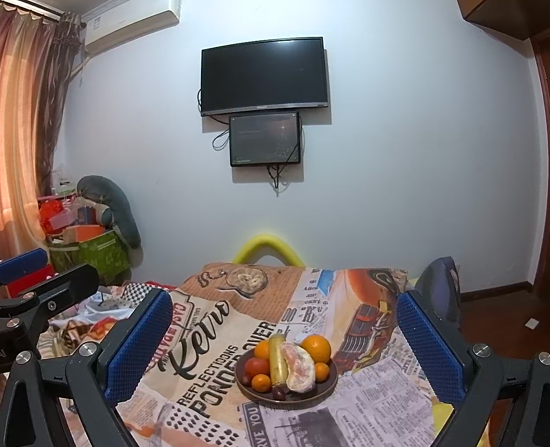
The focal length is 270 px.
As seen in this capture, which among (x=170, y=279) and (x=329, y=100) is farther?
(x=170, y=279)

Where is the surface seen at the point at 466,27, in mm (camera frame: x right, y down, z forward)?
(1322, -1367, 1121)

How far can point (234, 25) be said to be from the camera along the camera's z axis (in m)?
1.357

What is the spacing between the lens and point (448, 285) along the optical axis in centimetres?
128.4

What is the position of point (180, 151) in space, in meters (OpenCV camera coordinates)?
(-0.594, -0.449, 1.574)

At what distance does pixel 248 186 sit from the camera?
1.566 m

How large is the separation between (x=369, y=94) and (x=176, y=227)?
1.451 meters

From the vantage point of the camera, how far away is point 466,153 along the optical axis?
1.340 m

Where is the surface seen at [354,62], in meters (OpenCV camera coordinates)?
(0.460, -0.946, 1.329)

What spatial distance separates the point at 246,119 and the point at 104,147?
1.126 m

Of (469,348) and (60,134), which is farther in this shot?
(60,134)

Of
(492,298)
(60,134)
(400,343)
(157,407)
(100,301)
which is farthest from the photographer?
(60,134)

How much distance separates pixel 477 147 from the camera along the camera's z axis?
4.324 feet

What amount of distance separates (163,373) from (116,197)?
1.445 metres

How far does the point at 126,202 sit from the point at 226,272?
116.4 centimetres

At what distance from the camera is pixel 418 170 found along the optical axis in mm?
1412

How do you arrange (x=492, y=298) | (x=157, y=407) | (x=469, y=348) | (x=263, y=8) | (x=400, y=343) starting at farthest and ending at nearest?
1. (x=492, y=298)
2. (x=263, y=8)
3. (x=400, y=343)
4. (x=157, y=407)
5. (x=469, y=348)

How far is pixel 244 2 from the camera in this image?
1.308 metres

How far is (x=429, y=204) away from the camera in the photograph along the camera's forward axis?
1.443 meters

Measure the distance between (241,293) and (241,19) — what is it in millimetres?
1615

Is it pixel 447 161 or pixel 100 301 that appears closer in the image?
pixel 100 301

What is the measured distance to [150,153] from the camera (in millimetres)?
1599

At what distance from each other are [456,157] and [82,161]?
8.735 feet
